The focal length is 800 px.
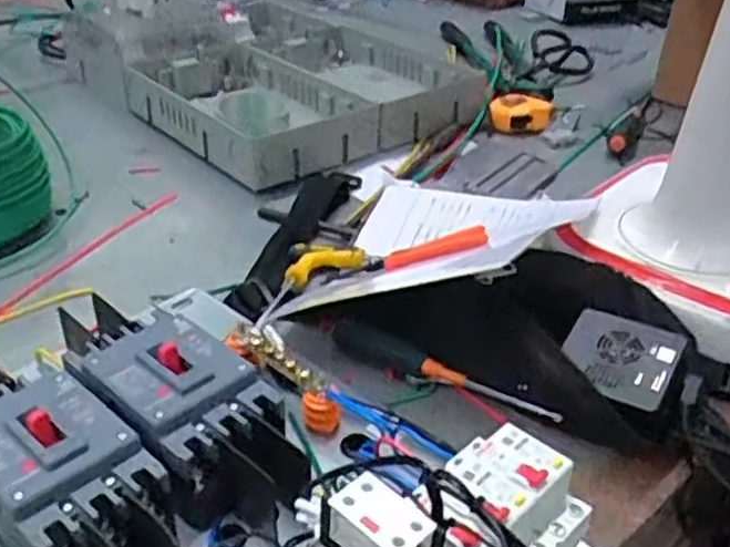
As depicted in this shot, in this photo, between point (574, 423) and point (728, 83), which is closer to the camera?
point (574, 423)

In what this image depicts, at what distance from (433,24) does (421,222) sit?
723 millimetres

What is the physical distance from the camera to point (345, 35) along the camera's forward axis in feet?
3.79

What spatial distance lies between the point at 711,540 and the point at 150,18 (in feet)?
3.01

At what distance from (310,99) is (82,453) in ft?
2.16

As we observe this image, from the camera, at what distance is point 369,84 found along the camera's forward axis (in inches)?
44.28

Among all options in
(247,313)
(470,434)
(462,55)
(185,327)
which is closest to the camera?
(185,327)

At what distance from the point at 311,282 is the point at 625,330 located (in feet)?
0.89

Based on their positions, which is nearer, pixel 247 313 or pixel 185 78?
pixel 247 313

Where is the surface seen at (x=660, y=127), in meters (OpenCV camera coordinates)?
(0.388, -0.191, 1.043)

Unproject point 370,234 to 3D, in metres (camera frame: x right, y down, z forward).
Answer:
(0.006, -0.040, 0.807)

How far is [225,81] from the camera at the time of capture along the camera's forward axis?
1.11 m

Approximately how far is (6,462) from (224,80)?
0.78 meters

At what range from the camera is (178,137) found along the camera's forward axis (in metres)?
0.93

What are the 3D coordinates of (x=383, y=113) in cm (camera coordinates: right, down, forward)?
(2.2, -18.4, 91.7)

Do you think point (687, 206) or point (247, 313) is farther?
point (687, 206)

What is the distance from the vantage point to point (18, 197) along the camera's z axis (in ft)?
2.51

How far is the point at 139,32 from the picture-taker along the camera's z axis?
3.579 ft

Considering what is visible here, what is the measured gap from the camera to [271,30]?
128.2 cm

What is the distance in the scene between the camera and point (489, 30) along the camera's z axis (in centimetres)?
130.9

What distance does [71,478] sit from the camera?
1.372 ft

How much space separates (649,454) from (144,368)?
1.097ft

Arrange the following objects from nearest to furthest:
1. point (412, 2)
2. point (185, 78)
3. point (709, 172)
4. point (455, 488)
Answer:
1. point (455, 488)
2. point (709, 172)
3. point (185, 78)
4. point (412, 2)
